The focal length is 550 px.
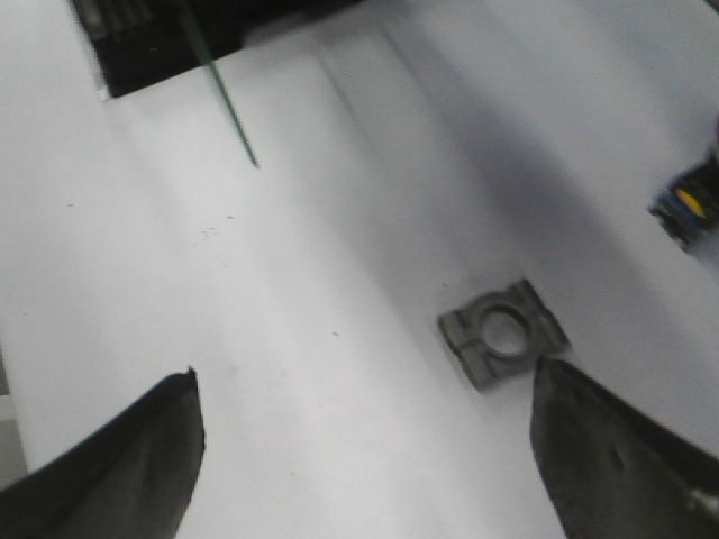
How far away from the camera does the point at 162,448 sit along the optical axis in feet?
0.313

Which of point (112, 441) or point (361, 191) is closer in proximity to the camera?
point (112, 441)

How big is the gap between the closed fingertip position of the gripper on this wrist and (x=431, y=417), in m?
0.167

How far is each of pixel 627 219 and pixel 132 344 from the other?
0.912 feet

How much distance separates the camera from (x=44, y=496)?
72 mm

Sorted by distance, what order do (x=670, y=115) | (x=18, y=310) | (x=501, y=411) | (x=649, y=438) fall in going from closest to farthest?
(x=649, y=438)
(x=501, y=411)
(x=18, y=310)
(x=670, y=115)

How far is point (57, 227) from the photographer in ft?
1.052

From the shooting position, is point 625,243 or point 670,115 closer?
point 625,243

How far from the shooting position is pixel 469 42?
367 millimetres

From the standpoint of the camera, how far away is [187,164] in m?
0.336

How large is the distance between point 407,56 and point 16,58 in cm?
26.1

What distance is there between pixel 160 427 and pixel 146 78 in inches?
12.56

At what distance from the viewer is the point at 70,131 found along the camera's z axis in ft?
1.141

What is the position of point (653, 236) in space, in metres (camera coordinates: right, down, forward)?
(0.163, -0.011, 0.307)

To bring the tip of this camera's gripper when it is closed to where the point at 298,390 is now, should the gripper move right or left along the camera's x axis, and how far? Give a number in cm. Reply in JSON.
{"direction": "left", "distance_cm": 3.2}

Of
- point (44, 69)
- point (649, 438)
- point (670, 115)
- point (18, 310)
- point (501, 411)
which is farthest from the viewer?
point (44, 69)

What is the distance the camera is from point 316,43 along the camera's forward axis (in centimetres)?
37.1

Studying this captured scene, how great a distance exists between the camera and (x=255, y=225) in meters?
0.318

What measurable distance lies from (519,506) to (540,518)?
1.0 cm

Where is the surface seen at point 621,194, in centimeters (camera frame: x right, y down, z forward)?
(15.1, -3.5, 31.8)

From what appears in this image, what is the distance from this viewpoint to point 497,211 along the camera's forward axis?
31.7 centimetres

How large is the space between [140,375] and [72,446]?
4.4 centimetres

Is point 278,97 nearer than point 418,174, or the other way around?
point 418,174

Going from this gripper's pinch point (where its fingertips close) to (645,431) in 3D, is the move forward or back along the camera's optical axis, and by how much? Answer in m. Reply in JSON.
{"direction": "back", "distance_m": 0.033}

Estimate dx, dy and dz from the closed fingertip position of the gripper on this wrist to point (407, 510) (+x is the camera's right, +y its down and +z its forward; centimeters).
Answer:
(2.1, 8.5, 14.0)

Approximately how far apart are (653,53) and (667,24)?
0.028 metres

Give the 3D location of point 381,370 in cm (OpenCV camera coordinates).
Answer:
(1.3, 5.8, 28.3)
